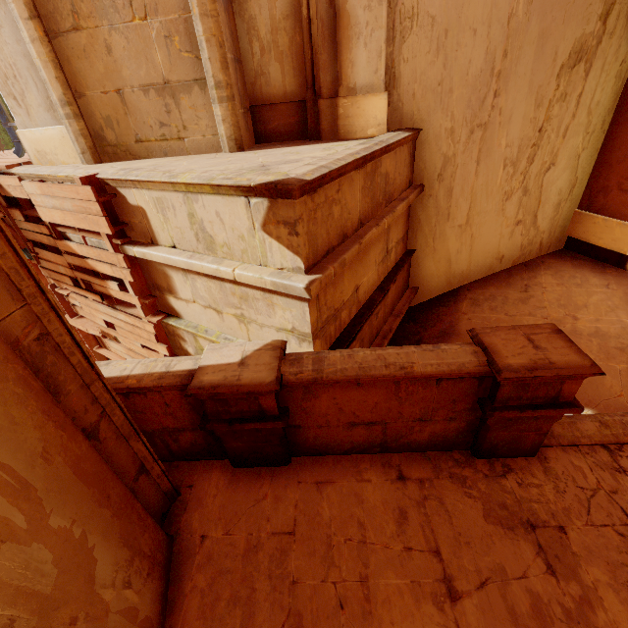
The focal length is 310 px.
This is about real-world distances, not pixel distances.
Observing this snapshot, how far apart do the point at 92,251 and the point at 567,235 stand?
31.5 ft

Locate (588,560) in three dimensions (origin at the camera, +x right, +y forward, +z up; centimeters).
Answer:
(202, 232, -182)

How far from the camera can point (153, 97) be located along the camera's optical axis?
466cm

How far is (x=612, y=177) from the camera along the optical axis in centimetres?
618

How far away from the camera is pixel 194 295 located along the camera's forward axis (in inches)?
175

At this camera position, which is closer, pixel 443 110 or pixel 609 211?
pixel 443 110

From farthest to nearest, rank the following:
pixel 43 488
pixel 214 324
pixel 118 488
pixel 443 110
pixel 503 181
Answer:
1. pixel 503 181
2. pixel 443 110
3. pixel 214 324
4. pixel 118 488
5. pixel 43 488

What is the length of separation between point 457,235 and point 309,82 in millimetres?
3993

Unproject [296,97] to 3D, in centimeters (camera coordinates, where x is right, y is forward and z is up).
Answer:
(-28, 516, 356)

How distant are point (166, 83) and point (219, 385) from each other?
4.63 m

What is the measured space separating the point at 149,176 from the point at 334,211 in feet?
6.99

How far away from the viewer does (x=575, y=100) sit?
560 cm

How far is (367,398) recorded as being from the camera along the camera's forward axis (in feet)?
8.78

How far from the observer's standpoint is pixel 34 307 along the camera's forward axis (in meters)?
1.67

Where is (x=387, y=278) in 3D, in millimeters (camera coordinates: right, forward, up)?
(1282, 5508, 628)

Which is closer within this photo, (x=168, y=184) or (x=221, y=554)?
(x=221, y=554)

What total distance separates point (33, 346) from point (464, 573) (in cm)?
320

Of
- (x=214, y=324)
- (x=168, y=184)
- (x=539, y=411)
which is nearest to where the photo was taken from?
(x=539, y=411)

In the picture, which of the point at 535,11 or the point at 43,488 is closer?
the point at 43,488

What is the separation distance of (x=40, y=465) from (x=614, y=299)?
8.23 meters

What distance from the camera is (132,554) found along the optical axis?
2.02m

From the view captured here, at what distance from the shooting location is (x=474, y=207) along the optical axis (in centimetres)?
626

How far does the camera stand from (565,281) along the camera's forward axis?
6.58 m
